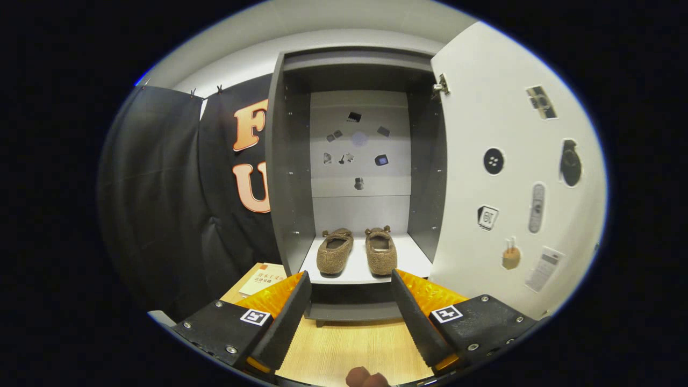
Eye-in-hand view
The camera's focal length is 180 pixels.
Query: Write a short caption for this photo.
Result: Gripper facing brown shoes in an open cabinet
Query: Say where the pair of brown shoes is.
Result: The brown shoes are on the white shelf inside the open cabinet.
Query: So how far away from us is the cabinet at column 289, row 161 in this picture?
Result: 15.0 inches
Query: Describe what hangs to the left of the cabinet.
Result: Black fabric with large orange letters on it hangs to the left of the cabinet.
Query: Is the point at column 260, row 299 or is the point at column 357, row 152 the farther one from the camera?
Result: the point at column 357, row 152
